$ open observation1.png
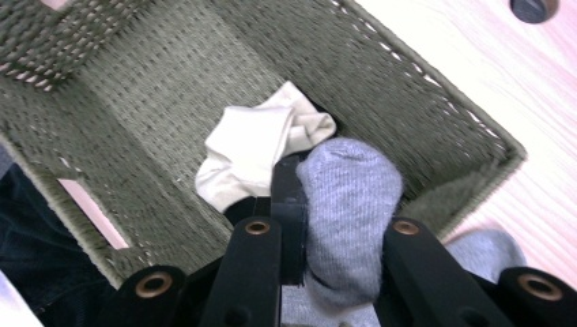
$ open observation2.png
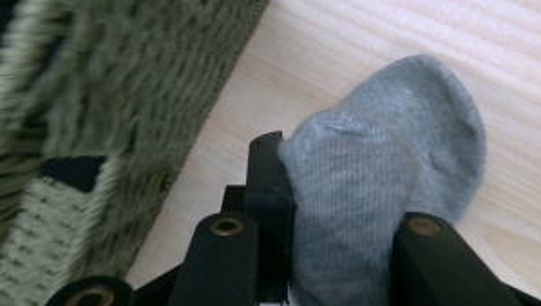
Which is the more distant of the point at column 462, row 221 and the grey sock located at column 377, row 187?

The point at column 462, row 221 is deeper.

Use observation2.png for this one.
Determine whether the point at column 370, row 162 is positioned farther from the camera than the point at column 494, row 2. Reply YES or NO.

NO

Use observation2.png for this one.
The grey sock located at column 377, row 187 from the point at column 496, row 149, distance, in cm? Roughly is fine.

It's about 12 centimeters.

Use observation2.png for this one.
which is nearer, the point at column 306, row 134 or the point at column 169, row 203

The closer one is the point at column 306, row 134.

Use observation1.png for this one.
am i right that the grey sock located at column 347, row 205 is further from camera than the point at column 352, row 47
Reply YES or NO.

NO

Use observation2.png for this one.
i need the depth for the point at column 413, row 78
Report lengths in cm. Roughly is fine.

16 centimeters, roughly.

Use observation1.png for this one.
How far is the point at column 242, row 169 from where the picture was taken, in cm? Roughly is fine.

Somewhere near 28 centimeters.

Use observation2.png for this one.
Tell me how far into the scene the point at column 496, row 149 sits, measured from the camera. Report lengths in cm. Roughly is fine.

Somewhere near 17 centimeters.

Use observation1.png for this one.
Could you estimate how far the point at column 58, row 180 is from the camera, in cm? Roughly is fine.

24 centimeters from the camera.

